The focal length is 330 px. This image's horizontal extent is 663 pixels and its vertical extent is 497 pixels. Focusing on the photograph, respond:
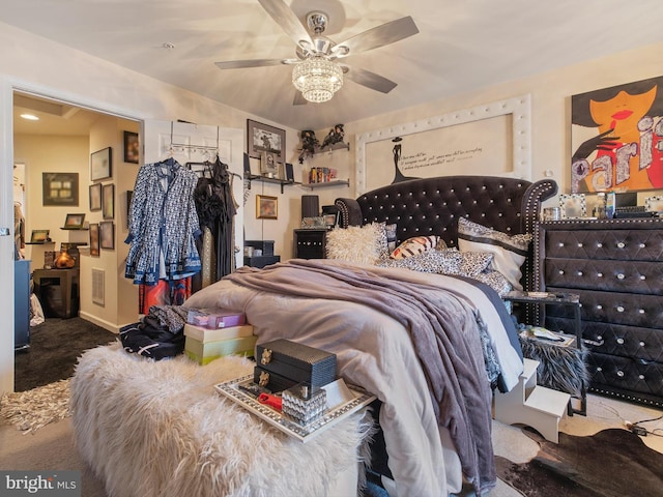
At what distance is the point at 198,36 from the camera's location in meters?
2.49

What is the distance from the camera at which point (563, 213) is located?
2.73 meters

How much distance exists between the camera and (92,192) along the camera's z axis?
14.2ft

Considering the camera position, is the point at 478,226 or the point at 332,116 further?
the point at 332,116

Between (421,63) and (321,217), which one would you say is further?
(321,217)

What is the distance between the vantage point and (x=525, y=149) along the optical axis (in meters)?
3.08

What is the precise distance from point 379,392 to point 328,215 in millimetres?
3126

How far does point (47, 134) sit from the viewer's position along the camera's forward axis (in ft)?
16.3

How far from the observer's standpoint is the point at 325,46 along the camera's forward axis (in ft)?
6.93

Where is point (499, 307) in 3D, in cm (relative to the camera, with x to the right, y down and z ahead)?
(101, 35, 198)

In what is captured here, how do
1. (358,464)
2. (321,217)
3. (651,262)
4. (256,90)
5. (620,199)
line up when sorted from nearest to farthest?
(358,464), (651,262), (620,199), (256,90), (321,217)

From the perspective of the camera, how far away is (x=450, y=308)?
1540 mm

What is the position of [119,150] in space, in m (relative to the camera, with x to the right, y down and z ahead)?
(-2.51, -1.16, 3.91)

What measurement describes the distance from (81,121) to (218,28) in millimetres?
3215

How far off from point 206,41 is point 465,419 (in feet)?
9.80

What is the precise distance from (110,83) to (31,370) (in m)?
2.58

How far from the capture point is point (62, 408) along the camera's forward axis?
218cm

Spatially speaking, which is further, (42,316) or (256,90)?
(42,316)

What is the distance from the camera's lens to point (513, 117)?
10.3 feet

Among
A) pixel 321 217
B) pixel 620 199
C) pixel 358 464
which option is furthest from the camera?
pixel 321 217

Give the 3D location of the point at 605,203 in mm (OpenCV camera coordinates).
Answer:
(2066, -340, 2488)

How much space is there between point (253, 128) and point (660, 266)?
13.1 feet

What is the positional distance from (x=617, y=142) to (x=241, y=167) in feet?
11.1
